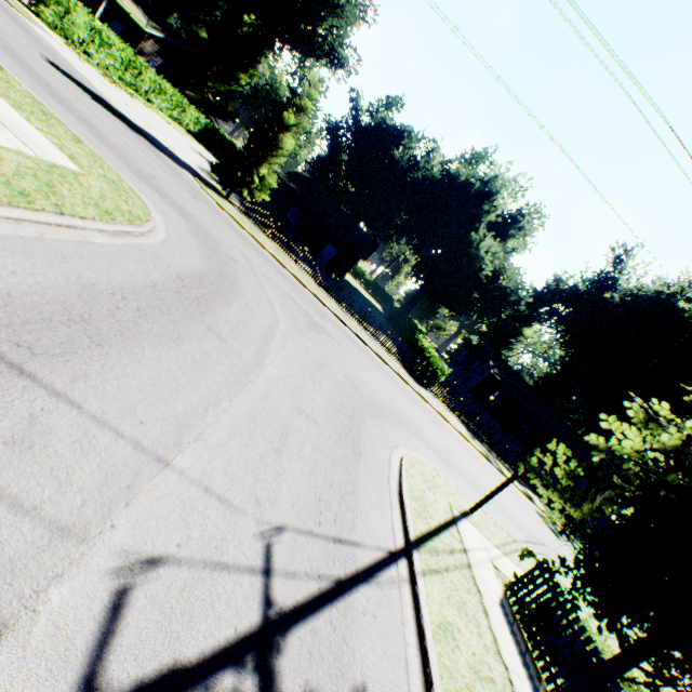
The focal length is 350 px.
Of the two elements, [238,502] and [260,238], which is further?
[260,238]

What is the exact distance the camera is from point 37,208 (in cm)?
590

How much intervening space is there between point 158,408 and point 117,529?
1.76 metres

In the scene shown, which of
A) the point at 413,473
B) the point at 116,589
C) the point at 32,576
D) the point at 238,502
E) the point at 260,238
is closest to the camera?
the point at 32,576

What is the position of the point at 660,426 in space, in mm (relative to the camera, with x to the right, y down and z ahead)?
(4305, 1104, 4742)

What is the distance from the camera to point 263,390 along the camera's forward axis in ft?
23.4

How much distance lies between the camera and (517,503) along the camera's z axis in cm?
1808

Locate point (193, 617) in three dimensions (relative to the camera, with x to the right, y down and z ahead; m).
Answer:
(-1.37, 2.44, 3.10)

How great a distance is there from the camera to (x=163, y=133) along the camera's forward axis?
23844 mm

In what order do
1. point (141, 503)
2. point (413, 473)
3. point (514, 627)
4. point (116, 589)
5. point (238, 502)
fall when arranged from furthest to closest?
point (413, 473), point (514, 627), point (238, 502), point (141, 503), point (116, 589)

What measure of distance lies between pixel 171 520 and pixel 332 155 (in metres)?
63.7

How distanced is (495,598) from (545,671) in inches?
54.3

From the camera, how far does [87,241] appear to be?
649cm

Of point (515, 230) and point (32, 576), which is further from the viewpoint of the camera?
point (515, 230)

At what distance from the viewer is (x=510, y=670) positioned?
19.6ft

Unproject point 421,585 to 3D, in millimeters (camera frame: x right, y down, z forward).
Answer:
(1284, 4091, 5910)

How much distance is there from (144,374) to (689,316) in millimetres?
64763

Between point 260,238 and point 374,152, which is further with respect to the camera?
point 374,152

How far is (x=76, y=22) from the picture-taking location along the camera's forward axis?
2188 cm

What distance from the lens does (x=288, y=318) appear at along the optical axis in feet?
40.6

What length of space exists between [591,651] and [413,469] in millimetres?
4869

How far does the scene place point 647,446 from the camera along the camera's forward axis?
631 cm

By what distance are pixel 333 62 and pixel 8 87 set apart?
4684 cm
